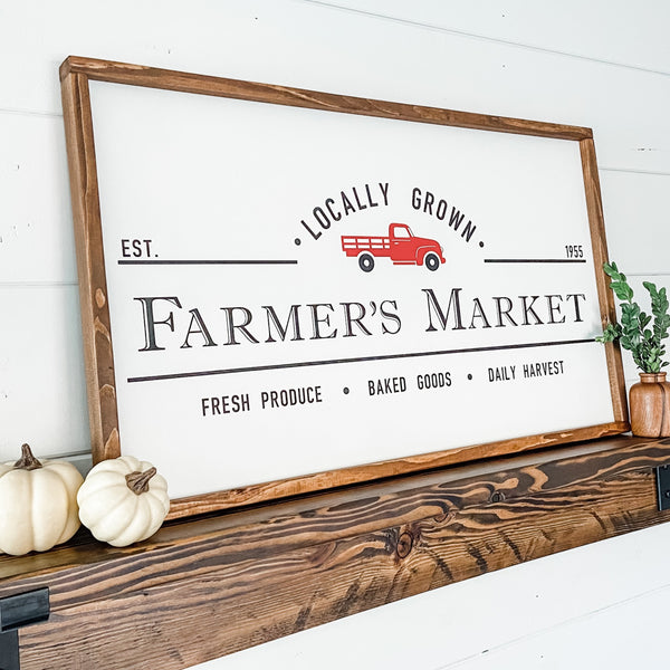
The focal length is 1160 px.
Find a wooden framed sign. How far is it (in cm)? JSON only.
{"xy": [329, 285], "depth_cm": 159.8}
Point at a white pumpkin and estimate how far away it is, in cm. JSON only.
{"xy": [123, 500], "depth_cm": 130.5}
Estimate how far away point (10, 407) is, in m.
1.410
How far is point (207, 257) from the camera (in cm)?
150.1
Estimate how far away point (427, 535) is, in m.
1.529
